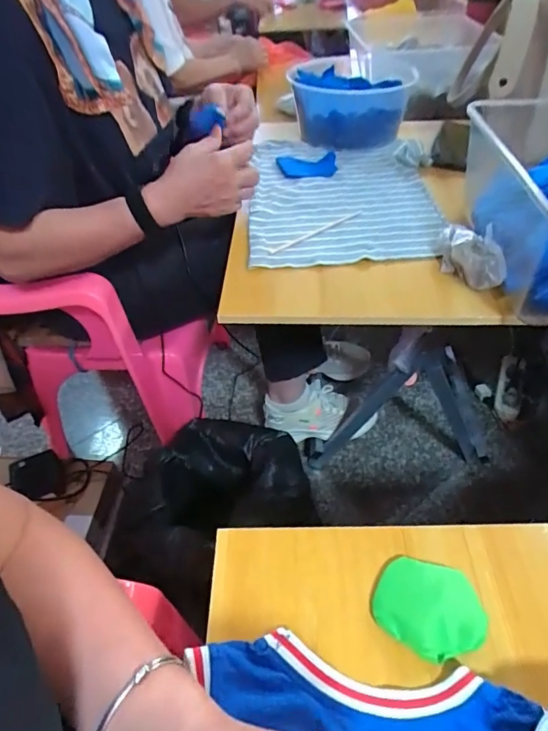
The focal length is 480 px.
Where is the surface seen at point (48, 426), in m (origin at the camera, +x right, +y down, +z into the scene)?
(-0.526, 0.143, 1.111)

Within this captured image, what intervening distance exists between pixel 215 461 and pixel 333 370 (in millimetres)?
393

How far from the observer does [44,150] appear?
0.70 meters

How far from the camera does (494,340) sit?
46.88 inches

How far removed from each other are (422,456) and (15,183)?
0.92 metres

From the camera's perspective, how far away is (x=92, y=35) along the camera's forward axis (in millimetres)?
722

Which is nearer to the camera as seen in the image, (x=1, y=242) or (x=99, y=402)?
(x=1, y=242)

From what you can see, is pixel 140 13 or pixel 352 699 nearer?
pixel 352 699

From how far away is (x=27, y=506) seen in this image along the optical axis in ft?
1.14

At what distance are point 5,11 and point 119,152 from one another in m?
0.23

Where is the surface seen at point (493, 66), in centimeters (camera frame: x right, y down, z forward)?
(43.2, -59.0, 93.8)

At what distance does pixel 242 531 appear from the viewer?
0.41 m

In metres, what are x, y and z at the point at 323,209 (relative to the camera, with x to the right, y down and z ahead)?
(0.079, -0.250, 0.763)

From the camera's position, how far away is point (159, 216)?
65.2 centimetres

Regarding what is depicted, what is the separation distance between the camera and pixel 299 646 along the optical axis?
13.44 inches

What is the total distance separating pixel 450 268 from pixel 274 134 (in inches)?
24.98

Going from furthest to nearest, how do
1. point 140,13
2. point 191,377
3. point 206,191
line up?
point 140,13, point 191,377, point 206,191

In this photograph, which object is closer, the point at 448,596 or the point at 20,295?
the point at 448,596

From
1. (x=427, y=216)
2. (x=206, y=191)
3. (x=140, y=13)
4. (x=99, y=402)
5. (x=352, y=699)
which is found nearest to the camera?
(x=352, y=699)

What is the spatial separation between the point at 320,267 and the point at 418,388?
2.087 ft

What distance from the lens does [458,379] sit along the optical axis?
115.5cm

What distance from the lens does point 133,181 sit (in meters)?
0.70

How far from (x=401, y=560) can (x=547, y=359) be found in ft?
3.12
